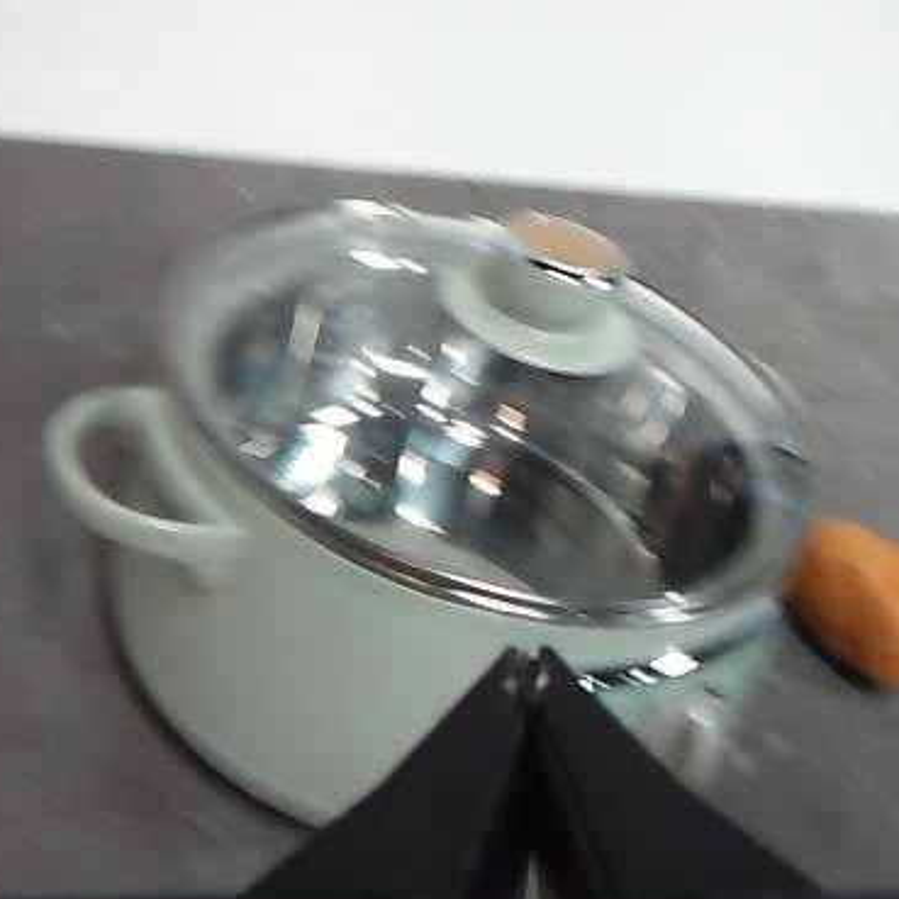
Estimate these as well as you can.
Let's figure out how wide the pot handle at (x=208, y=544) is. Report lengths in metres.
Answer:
0.035
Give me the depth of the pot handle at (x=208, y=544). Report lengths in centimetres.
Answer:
31.6
